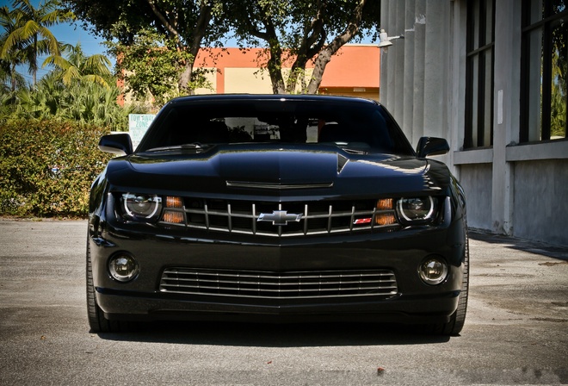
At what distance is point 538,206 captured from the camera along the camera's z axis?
40.8 ft

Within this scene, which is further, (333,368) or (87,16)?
(87,16)

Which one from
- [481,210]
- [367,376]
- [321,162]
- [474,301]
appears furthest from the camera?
[481,210]

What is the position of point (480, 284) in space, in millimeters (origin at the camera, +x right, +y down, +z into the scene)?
(1657, 772, 7562)

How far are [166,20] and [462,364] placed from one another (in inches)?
1022

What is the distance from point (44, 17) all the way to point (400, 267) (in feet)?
143

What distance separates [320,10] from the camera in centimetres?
2895

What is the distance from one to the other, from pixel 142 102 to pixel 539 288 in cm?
2861

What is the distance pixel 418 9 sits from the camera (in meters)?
19.3

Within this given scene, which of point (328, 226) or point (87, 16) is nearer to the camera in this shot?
point (328, 226)

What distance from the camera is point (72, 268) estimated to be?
8.56 m

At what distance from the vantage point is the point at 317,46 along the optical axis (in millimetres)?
31203

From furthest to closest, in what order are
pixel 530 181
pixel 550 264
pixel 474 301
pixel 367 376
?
pixel 530 181, pixel 550 264, pixel 474 301, pixel 367 376

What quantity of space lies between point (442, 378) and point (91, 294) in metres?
1.94

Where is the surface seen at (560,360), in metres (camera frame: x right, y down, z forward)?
(1.37, 0.83, 4.43)

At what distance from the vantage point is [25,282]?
7.43m

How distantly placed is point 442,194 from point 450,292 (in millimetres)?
504

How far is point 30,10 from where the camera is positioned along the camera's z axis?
1815 inches

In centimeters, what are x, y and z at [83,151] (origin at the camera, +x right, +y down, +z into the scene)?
(-350, -73, 1562)

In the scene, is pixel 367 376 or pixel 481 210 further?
pixel 481 210

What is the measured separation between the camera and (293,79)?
29875 millimetres

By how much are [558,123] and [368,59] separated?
115ft

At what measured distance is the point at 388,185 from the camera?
4.53 metres
